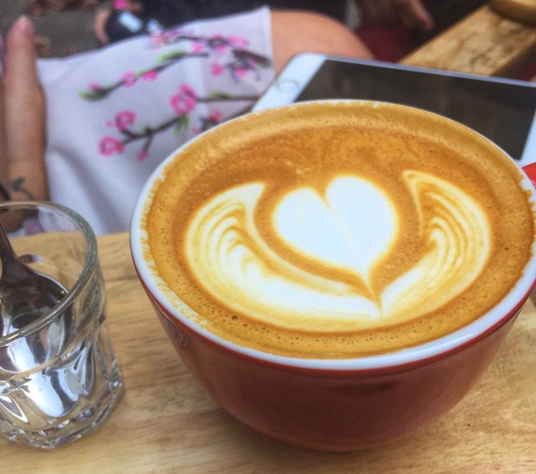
[request] Give me the range from the camera to the red object at (331, 390). (Unit: centimeters) Digits only.
[reply] 25.2
